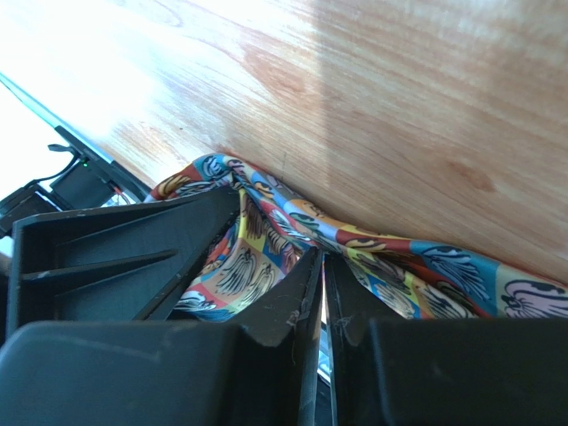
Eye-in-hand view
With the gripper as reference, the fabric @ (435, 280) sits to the right.
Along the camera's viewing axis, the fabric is 10.2cm out.
